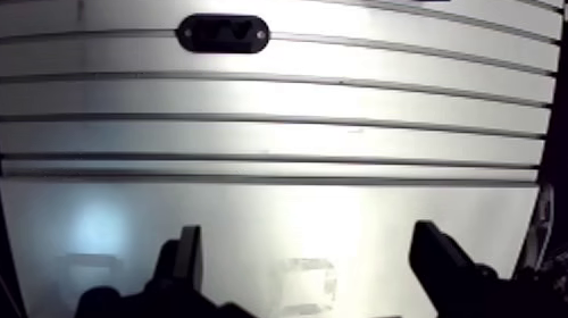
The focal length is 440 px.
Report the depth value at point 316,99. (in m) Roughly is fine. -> 0.53 m.
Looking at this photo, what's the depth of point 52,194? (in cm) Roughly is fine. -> 49 cm.
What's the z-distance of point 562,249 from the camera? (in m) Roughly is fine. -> 1.90 m.
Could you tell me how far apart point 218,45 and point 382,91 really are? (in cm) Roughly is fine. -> 21 cm.
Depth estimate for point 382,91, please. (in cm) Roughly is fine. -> 54 cm.
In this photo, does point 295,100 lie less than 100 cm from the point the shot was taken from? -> Yes.
